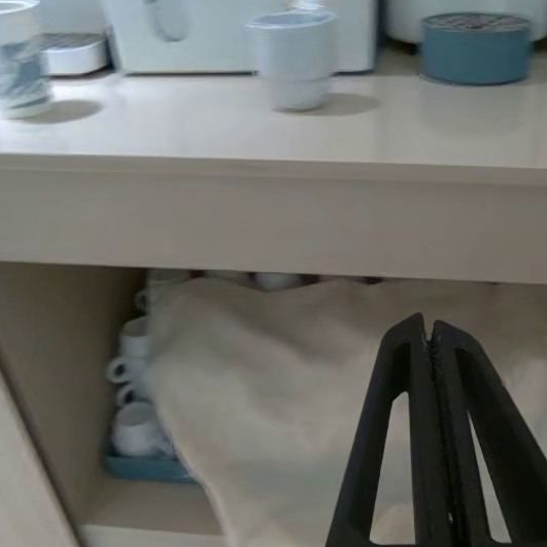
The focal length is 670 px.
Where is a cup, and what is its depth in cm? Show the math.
Pixel: (294, 35)
Edges: (254, 60), (336, 60)
Apparent size = 336 - 254 = 82 px
Physical size ≈ 7.4 cm
Distance from the camera = focal length × physical size / apparent size = 670 × 7.4 / 82 = 60.5 cm
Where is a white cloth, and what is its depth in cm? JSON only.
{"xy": [262, 363], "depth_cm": 85.8}
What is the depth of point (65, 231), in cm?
60.2
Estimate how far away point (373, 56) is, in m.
0.736
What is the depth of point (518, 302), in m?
0.882
